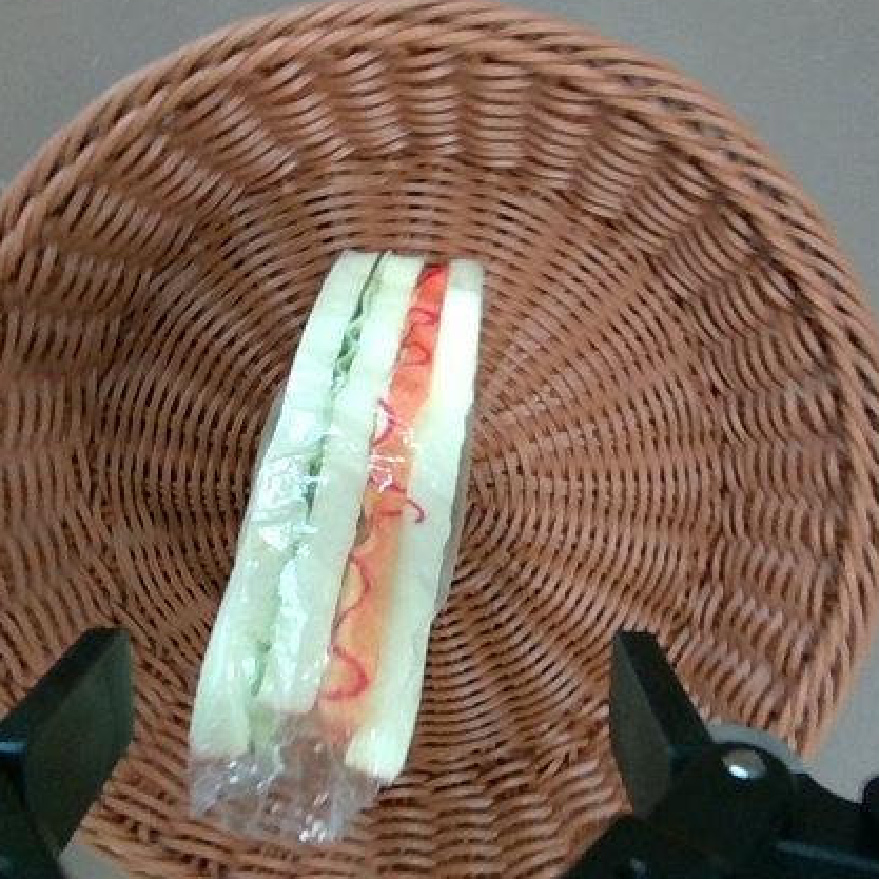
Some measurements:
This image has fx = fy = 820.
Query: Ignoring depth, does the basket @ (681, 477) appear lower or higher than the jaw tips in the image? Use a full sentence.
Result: In the image, the basket @ (681, 477) appears higher than the jaw tips.
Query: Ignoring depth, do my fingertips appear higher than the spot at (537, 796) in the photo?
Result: Yes.
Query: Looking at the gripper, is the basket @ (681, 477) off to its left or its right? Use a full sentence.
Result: The side of the gripper that the basket @ (681, 477) is on is the right.
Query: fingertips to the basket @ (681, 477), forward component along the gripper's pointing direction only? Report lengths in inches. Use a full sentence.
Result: The forward distance from the fingertips along the gripper's axis to the basket @ (681, 477) is 4.7 inches.
